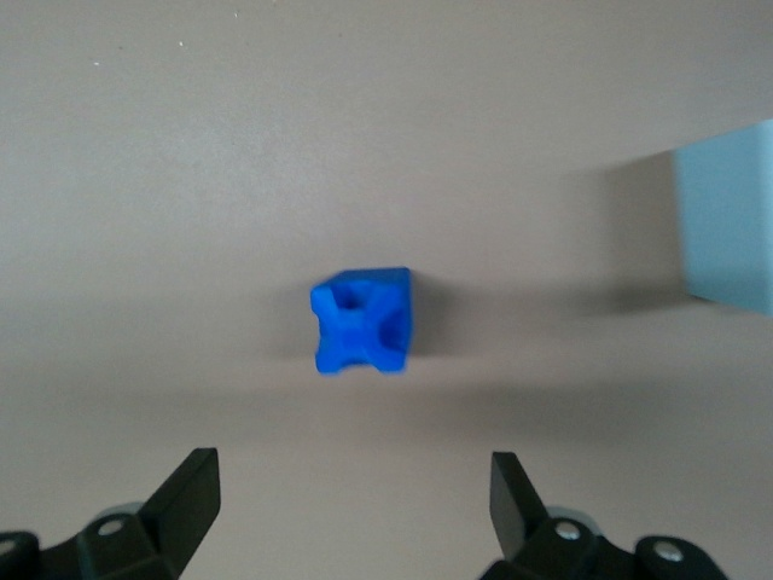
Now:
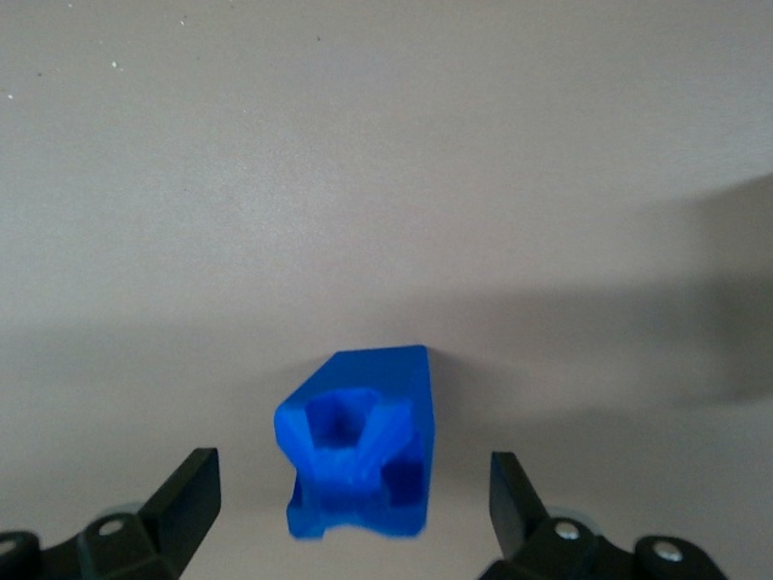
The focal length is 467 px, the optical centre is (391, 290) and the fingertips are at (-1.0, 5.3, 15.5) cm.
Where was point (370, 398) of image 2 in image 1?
[371, 285]
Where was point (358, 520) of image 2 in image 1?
[363, 358]
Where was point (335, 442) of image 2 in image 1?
[350, 307]
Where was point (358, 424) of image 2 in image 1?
[365, 298]
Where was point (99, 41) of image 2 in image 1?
[170, 25]
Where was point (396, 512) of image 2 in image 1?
[388, 353]
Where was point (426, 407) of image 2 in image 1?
[409, 301]
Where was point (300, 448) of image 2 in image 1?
[327, 310]
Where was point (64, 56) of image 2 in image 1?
[141, 34]
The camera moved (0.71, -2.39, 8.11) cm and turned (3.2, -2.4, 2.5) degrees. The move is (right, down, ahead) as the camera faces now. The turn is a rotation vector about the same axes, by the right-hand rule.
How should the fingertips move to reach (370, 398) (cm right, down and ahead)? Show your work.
In image 1: (371, 285)
Lens distortion: small
Corrected for the turn = (371, 285) rotated by (-3.2, 2.4, -2.5) degrees = (391, 312)
Parallax in y = 312 − 398 = -86 px
Pixels from centre = 312 − 290 = 22 px
Depth = (focal length × move down − pixels from centre × move ahead) / parallax = (467 × (-2.39) − 22 × 8.11) / (-86) = (-1116.13 − 178.42) / (-86) = -1294.55 / (-86) = 15.1 cm
Right of the camera = (x − centre x) × depth / focal length = (370 − 391) × 15.1 / 467 = -0.7 cm
Down from the camera = (y − centre y) × depth / focal length = (398 − 290) × 15.1 / 467 = 3.5 cm
Offset = (right, down, depth) − fingertips = (-0.7, 3.5, 15.1) − (-1.0, 5.3, 15.5) = (0.3, -1.8, -0.4) cm
Would the fingertips close on that exact spot? no
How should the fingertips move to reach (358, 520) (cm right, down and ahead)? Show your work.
In image 1: (363, 358)
Lens distortion: small
Corrected for the turn = (363, 358) rotated by (-3.2, 2.4, -2.5) degrees = (386, 385)
Parallax in y = 385 − 520 = -135 px
Pixels from centre = 385 − 290 = 95 px
Depth = (focal length × move down − pixels from centre × move ahead) / parallax = (467 × (-2.39) − 95 × 8.11) / (-135) = (-1116.13 − 770.45) / (-135) = -1886.58 / (-135) = 14.0 cm
Right of the camera = (x − centre x) × depth / focal length = (358 − 391) × 14.0 / 467 = -1.0 cm
Down from the camera = (y − centre y) × depth / focal length = (520 − 290) × 14.0 / 467 = 6.9 cm
Offset = (right, down, depth) − fingertips = (-1.0, 6.9, 14.0) − (-1.0, 5.3, 15.5) = (0.0, 1.6, -1.5) cm
Would the fingertips close on that exact spot? maybe
